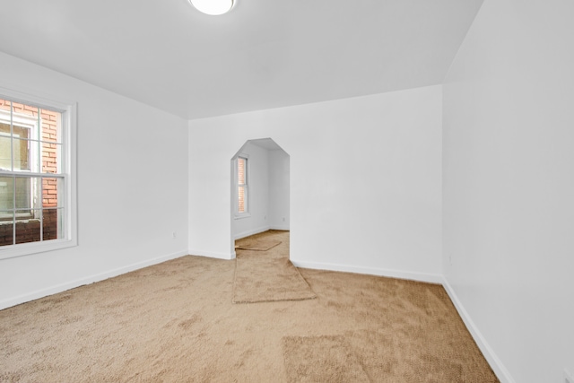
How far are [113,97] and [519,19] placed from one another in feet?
13.8

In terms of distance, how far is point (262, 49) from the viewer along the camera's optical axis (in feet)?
7.90

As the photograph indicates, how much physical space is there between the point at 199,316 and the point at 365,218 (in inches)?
94.0

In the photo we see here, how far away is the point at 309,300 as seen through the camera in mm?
2760

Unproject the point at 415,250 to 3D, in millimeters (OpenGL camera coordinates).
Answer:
(1677, -771, -3285)

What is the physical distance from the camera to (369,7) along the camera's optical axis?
6.08ft

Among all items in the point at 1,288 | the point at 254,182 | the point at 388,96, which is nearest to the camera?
the point at 1,288

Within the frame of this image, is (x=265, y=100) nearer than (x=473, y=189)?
No

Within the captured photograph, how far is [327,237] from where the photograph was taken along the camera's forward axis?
148 inches

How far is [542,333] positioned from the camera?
3.87 feet

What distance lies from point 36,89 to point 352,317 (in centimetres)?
403

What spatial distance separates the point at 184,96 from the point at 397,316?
375cm

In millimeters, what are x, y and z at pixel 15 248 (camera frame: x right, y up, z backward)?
(-2758, -583, -2562)

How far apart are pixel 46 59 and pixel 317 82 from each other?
9.56 feet

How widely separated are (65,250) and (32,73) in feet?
6.48

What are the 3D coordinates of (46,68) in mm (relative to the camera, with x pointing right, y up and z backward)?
(-2664, 1359, -2789)

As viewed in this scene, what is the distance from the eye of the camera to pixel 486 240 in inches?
70.9

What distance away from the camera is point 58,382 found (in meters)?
1.56

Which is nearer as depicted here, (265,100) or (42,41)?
(42,41)

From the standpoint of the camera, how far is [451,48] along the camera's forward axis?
239 cm

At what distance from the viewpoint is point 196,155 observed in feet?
15.3

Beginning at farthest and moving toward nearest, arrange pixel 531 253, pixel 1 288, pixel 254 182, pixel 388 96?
pixel 254 182 > pixel 388 96 > pixel 1 288 > pixel 531 253

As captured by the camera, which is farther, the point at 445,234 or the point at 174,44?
the point at 445,234
